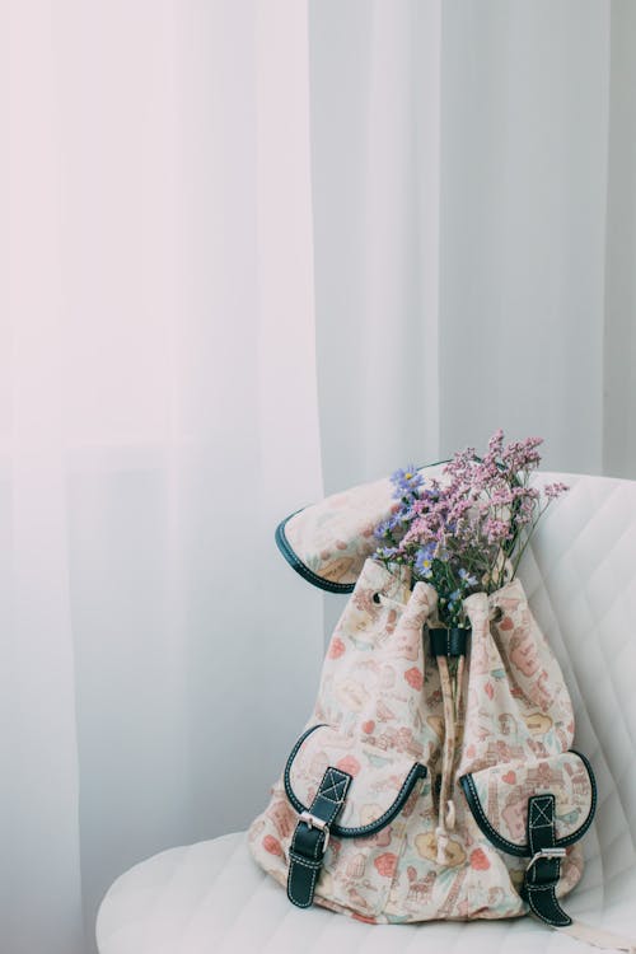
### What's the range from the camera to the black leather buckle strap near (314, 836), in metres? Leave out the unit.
1.473

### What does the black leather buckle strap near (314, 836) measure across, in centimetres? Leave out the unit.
3.2

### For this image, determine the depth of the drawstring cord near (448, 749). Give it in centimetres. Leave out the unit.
150.3

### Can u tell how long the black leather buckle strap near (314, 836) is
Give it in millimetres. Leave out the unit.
136

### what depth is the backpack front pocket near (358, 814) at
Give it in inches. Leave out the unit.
57.9

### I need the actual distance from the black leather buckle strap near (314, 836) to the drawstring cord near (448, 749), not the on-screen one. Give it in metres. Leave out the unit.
0.155

